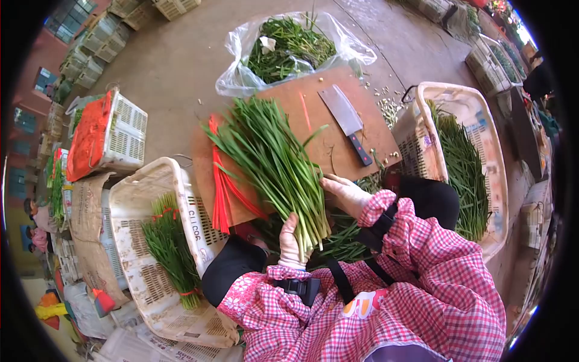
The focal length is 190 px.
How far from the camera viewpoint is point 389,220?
30.9cm

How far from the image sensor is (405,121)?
559 mm

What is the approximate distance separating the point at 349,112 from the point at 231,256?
539 mm

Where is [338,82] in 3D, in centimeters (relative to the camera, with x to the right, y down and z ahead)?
(18.0, -30.8, 53.0)

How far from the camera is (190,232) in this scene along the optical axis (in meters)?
0.47

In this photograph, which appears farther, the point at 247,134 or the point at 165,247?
the point at 165,247

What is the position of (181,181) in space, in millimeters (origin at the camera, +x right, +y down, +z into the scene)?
(-303, 12, 494)

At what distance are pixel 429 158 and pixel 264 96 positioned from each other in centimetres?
57.3

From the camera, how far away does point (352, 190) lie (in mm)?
351

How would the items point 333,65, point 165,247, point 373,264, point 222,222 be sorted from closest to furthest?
point 373,264 < point 222,222 < point 333,65 < point 165,247

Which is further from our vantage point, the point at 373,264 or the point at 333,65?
the point at 333,65

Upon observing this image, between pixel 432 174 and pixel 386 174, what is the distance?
0.27 metres

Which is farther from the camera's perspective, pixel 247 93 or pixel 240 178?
pixel 247 93

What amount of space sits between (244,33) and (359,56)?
500 mm

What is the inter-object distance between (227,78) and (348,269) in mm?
777

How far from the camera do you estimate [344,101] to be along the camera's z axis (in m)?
0.51

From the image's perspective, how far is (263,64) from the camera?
0.66m

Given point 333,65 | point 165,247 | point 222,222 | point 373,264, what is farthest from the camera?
point 165,247

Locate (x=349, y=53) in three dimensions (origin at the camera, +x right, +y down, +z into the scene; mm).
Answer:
(249, -463, 555)

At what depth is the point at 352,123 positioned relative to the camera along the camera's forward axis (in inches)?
19.49

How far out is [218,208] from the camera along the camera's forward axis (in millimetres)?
509

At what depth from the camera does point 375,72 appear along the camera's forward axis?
0.82 m

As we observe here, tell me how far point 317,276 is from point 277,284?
0.574 ft
